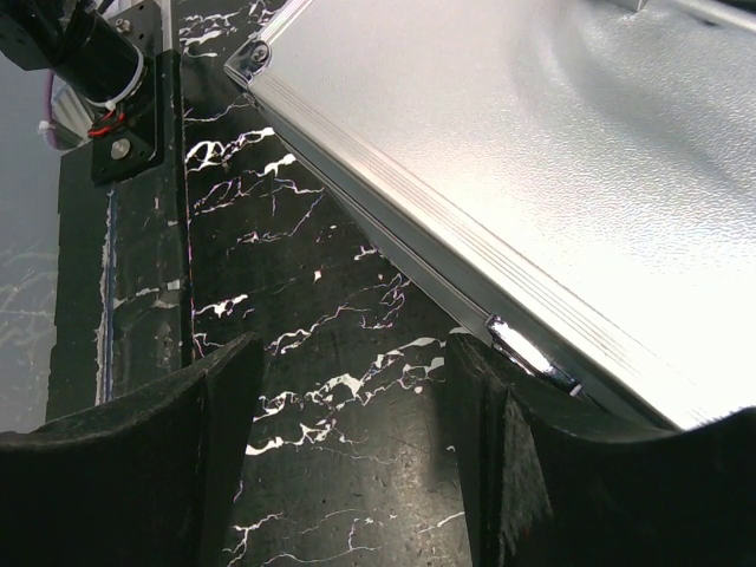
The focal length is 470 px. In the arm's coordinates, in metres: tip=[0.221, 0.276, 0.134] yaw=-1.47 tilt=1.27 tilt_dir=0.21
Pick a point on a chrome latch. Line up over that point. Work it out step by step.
Chrome latch: at (510, 341)
Going straight down, the gripper lands at: (428, 392)
Error right in the image ~ 0.048 m
Error up in the image ~ -0.009 m (measured parallel to the ground, though from here the point appears above the landing spot)
Image right, in the arm's axes = (cos(yaw), sin(yaw)) = (cos(-1.47), sin(-1.47)) = (0.101, -0.995)
Image up, in the arm's axes = (-sin(yaw), cos(yaw)) = (0.995, 0.101)
Move = error right * image right + error up * image up = 0.048 * (0.101, -0.995) + (-0.009) * (0.995, 0.101) = (-0.004, -0.049) m
Goal = tip + move = (0.221, 0.276) + (-0.004, -0.049) = (0.217, 0.227) m
Length of the move = sqrt((-0.004)**2 + (-0.049)**2) = 0.049 m
Lined up to begin with (within 0.02 m)? 0.049 >= 0.02, so no
